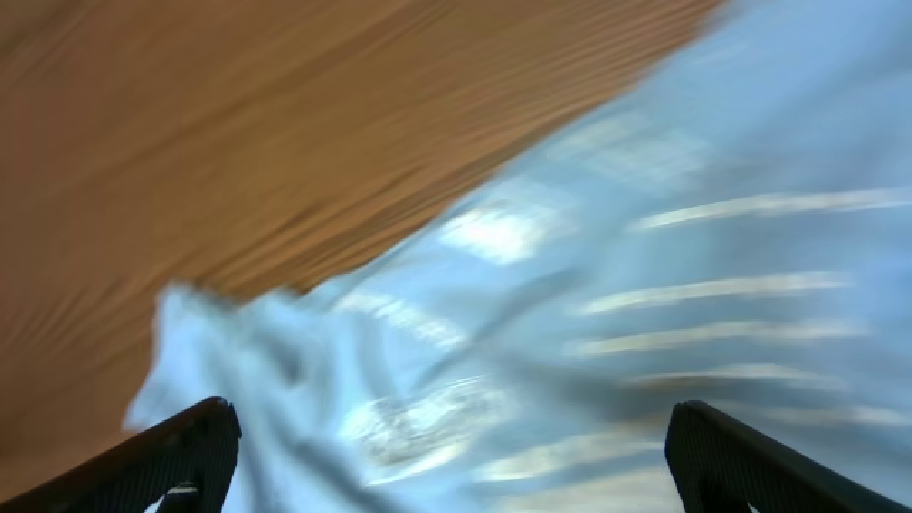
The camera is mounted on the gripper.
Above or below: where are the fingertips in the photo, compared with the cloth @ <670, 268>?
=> below
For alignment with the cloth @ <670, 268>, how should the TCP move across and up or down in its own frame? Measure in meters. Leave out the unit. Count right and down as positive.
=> +0.100, +0.023
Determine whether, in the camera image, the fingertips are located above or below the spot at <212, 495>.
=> above
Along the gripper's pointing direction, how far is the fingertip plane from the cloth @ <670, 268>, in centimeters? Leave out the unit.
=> 11.9
